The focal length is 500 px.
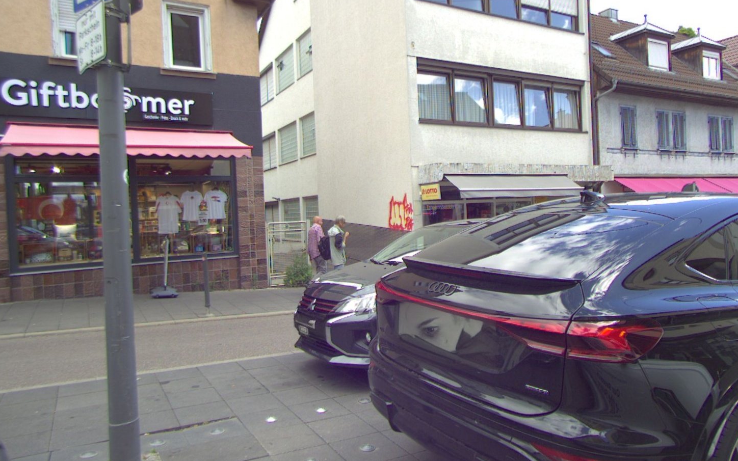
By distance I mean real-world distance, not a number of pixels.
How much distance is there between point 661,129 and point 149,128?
19.1 metres

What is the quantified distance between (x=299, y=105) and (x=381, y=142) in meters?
8.08

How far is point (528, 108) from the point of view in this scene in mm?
16975

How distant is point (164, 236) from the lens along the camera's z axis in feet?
33.9

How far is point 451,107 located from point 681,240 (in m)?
13.6

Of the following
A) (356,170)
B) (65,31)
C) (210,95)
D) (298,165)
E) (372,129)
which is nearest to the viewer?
(65,31)

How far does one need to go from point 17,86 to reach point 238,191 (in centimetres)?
458

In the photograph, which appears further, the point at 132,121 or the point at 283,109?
the point at 283,109

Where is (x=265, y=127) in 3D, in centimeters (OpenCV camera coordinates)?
(-548, -530, 2663)

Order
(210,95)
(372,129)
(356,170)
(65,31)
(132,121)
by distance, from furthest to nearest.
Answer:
(356,170) → (372,129) → (210,95) → (132,121) → (65,31)

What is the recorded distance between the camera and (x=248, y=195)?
39.0ft

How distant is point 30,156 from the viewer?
1003cm

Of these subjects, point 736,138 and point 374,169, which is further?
point 736,138

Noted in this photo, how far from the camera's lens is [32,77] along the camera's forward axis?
384 inches

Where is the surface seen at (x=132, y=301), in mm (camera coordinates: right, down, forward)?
(-4479, 1290, 9647)

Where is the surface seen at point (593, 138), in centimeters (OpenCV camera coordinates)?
(829, -329, 1829)

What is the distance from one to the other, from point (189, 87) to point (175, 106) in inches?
24.5

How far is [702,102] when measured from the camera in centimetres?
2158

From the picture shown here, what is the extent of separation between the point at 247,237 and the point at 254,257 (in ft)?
1.60

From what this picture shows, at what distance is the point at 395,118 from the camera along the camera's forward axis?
14.6 meters

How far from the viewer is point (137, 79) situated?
10674mm

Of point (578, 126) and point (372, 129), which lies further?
point (578, 126)

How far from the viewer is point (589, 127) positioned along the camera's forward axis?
1774 cm
